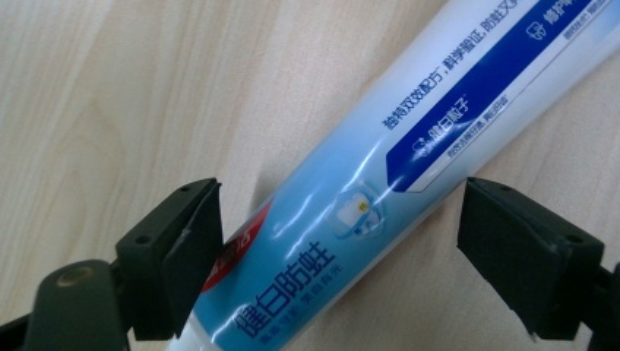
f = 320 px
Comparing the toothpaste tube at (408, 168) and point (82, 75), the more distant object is point (82, 75).
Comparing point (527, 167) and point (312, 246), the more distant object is point (527, 167).
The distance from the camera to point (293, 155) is 131 millimetres.
